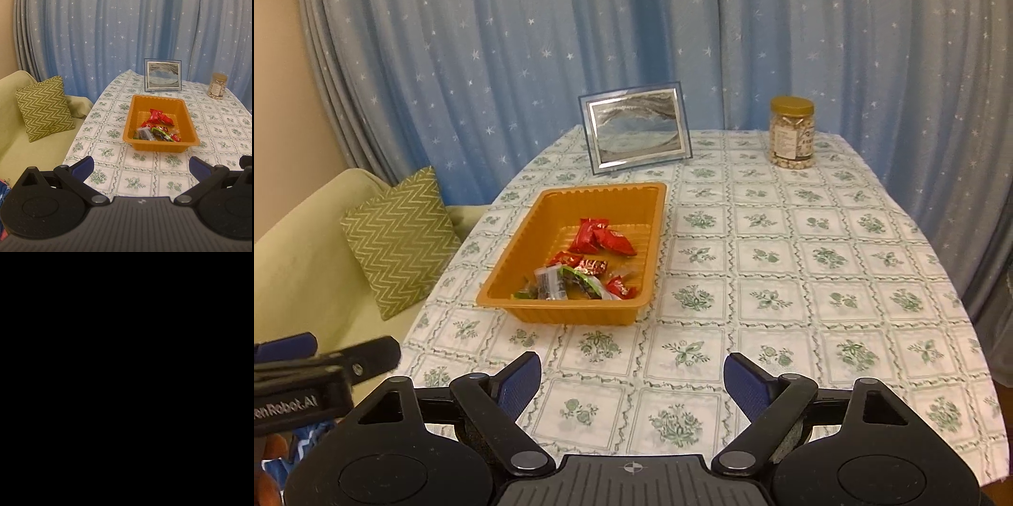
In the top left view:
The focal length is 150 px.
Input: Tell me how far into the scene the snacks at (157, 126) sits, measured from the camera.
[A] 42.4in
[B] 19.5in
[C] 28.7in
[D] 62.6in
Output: [B] 19.5in
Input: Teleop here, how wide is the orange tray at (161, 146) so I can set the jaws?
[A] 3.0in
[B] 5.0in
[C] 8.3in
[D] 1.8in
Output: [C] 8.3in
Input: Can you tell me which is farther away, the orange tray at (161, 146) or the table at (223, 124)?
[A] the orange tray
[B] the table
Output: [B] the table
